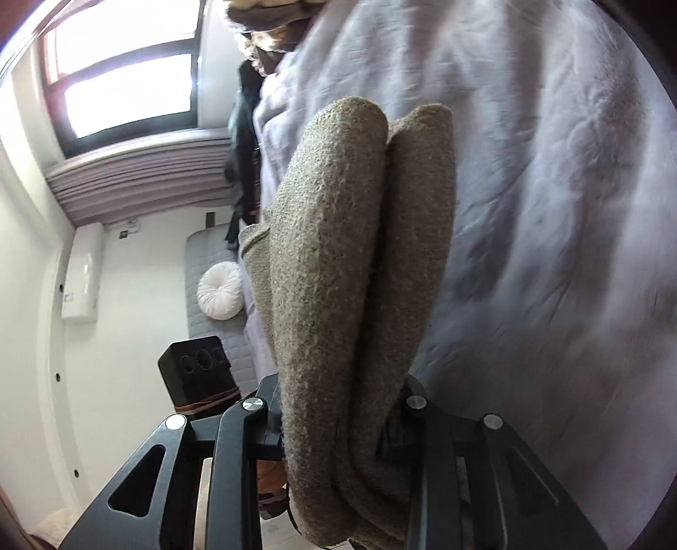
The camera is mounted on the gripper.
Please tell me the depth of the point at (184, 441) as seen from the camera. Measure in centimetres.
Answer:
6.3 centimetres
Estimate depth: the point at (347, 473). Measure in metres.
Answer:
0.070 metres
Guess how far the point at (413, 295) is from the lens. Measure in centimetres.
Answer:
6.1 centimetres
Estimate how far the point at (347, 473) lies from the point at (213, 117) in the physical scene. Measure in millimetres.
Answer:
2141 millimetres
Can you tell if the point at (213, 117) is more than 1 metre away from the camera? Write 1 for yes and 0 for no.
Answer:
1
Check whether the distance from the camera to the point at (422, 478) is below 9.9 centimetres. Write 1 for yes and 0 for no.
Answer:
1
